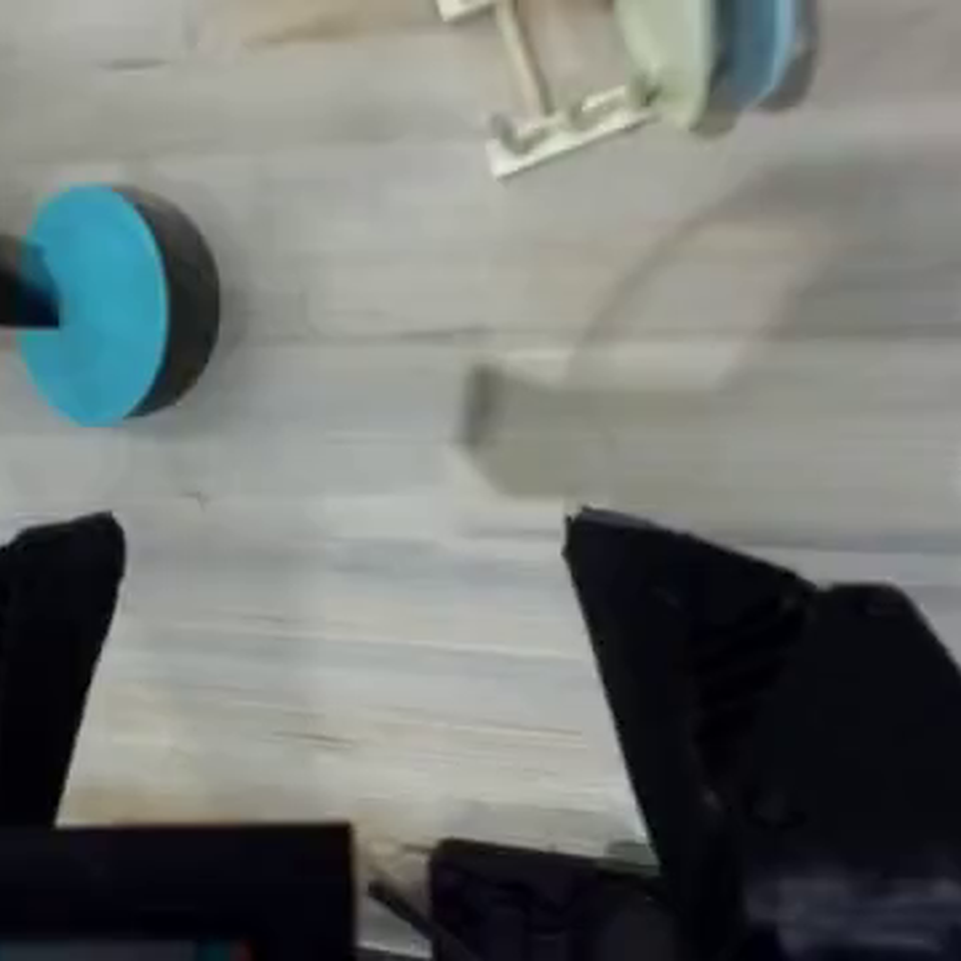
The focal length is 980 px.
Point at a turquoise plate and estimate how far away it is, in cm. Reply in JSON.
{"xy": [102, 302], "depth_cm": 46.8}
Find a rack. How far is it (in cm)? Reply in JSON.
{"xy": [575, 126], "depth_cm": 39.8}
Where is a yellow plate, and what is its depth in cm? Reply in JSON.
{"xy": [668, 49], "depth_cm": 33.8}
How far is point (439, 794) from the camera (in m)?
0.48
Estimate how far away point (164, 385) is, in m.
0.47
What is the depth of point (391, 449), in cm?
45.9
